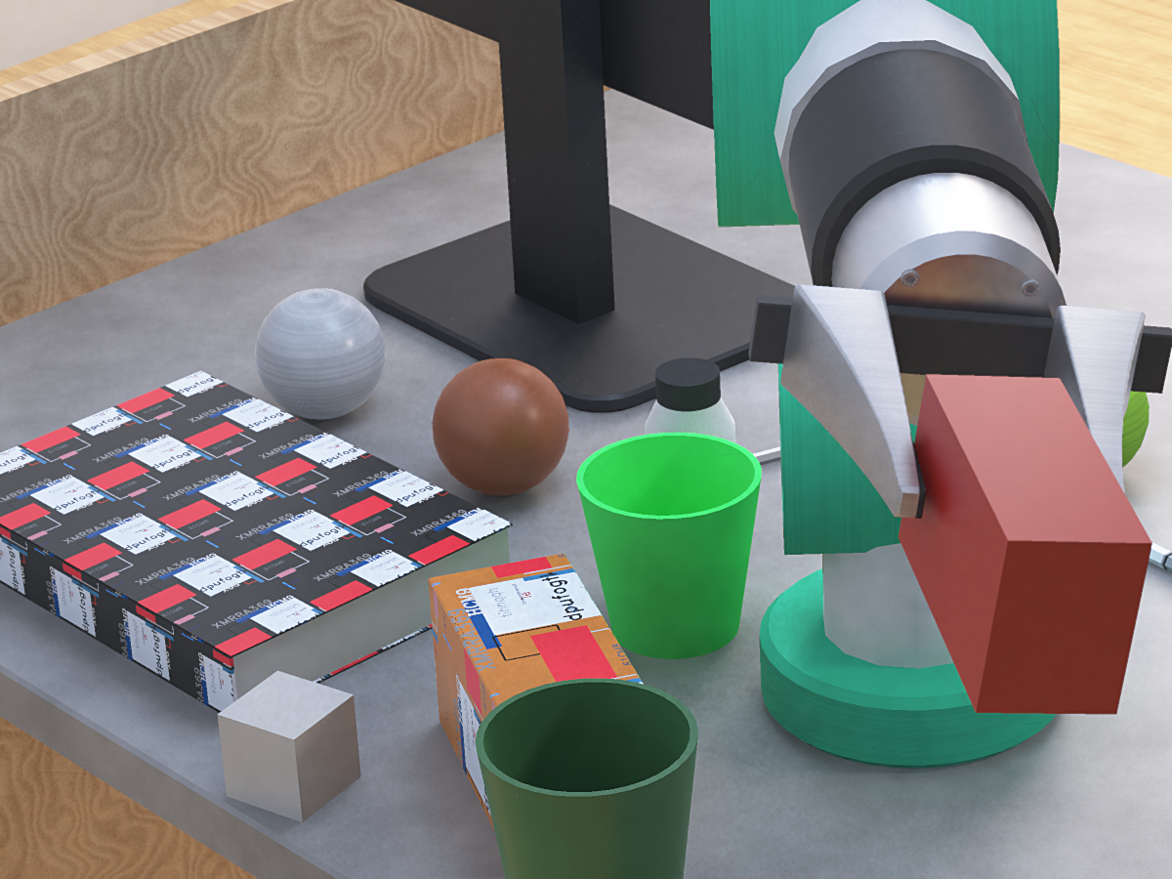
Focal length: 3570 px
Does the cube @ column 289, row 745 lie farther from the camera than the monitor @ column 561, row 212? (Y/N)
Answer: N.
Work out how far the ball @ column 319, row 354 is from the camera's viewpoint.
Answer: Approximately 1.79 m.
What distance separates the point at column 492, row 260 from the cube @ column 289, row 745?
Answer: Approximately 0.55 m.
How far is the cup @ column 671, row 559 from where the picture was taken?
Answer: Approximately 1.56 m.
how much deeper in the frame is the point at column 559, row 202 than the point at column 687, row 810
Answer: Approximately 0.52 m.
Along the viewing direction, how far away is the point at column 492, row 260?
Answer: Approximately 1.97 m.
